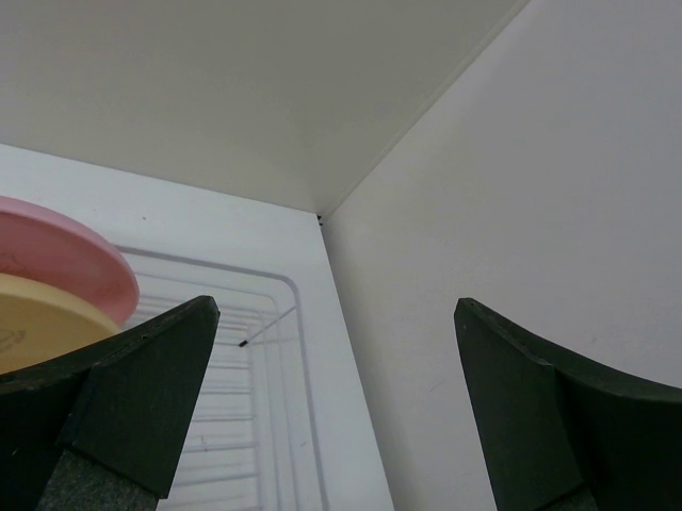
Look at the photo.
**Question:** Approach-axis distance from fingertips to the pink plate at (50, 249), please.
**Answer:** Approximately 10.1 cm.

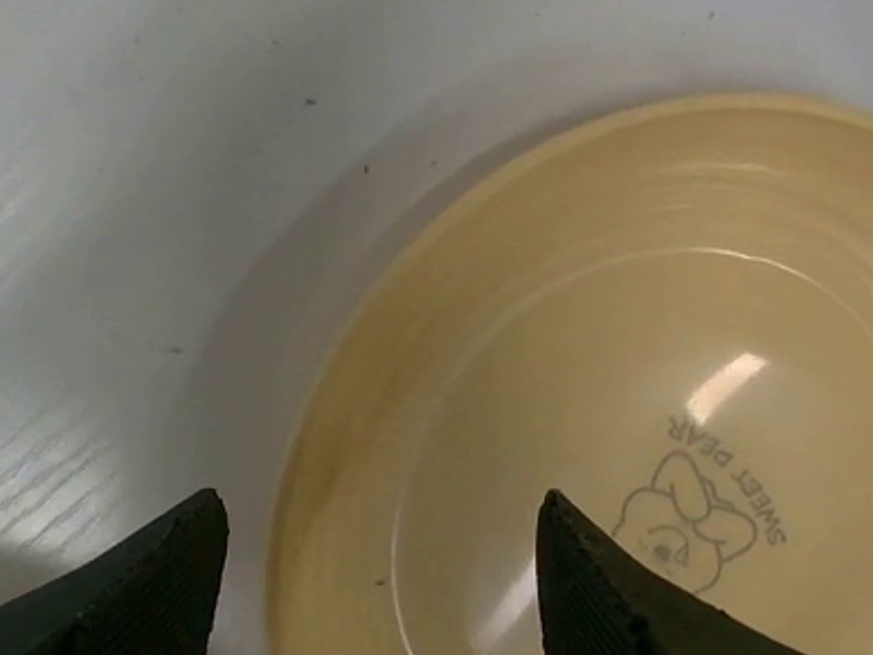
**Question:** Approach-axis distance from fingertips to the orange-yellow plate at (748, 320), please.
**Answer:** Approximately 6.1 cm.

